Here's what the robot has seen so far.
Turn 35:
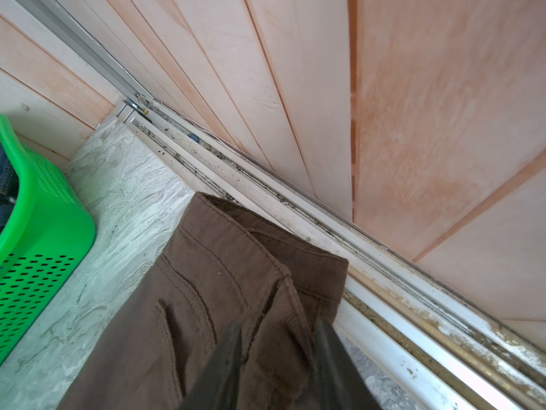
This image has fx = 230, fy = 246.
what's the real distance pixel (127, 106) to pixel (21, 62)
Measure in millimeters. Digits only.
134

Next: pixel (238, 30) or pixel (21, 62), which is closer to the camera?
pixel (238, 30)

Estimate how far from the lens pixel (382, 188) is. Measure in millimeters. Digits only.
153

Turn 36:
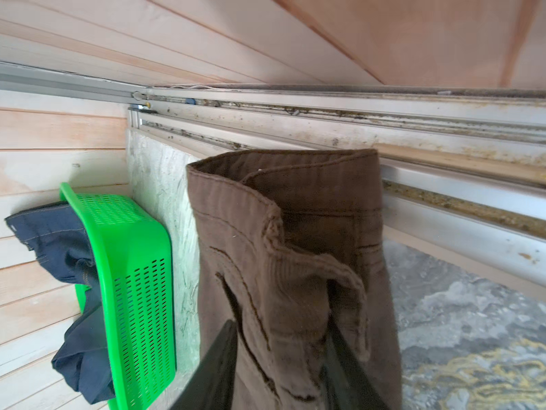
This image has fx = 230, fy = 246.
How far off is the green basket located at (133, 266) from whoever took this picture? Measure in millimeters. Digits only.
300

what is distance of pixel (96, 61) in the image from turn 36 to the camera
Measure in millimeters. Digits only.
247

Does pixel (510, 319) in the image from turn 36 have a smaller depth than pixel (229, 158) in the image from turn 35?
yes

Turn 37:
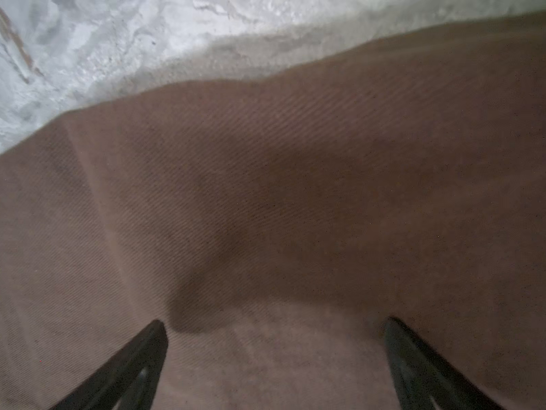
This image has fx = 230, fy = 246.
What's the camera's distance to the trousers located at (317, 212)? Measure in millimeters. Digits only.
93

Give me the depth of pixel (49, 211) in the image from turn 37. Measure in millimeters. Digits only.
118

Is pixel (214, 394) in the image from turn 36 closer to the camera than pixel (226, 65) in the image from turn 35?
yes

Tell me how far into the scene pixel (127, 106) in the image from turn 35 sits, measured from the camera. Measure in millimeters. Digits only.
421

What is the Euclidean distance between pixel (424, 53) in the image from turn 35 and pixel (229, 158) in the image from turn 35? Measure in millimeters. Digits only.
292

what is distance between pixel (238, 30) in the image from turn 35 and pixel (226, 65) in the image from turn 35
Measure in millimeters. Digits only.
41

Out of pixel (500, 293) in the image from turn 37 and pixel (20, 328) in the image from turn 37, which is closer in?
pixel (500, 293) in the image from turn 37

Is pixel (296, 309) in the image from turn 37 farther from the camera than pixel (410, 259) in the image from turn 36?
no

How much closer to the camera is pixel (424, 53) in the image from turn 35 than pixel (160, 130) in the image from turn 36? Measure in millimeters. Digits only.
290

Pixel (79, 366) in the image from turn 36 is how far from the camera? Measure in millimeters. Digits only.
421

